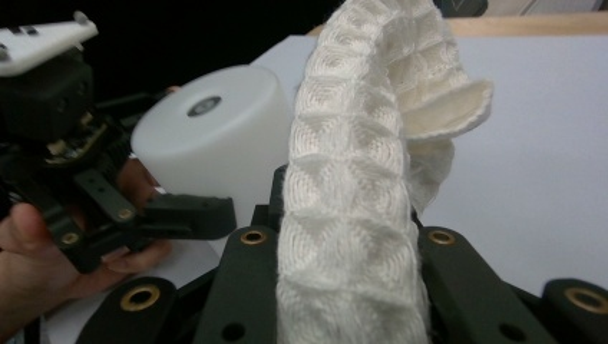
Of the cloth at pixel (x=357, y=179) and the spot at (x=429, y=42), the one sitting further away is the spot at (x=429, y=42).
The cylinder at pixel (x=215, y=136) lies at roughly 5.6in from the camera.
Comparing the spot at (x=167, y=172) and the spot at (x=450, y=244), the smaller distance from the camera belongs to the spot at (x=450, y=244).
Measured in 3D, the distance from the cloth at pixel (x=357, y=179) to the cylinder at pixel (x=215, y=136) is 3.6in.
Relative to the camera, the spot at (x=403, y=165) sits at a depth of 2.9in.
